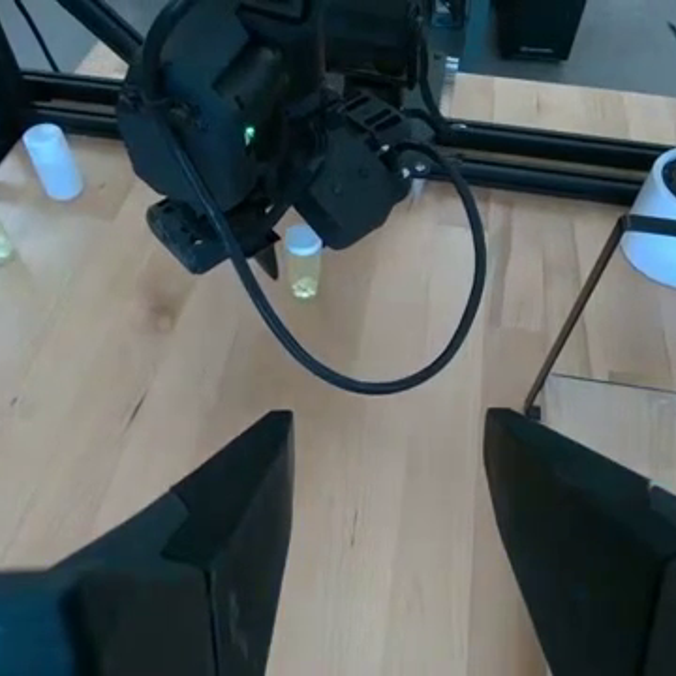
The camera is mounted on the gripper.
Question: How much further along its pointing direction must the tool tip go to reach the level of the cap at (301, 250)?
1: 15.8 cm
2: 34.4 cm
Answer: 2

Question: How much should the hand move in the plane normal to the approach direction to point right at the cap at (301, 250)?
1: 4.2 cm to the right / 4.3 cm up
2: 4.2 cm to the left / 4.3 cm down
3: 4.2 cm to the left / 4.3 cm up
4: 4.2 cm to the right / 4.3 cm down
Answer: 2

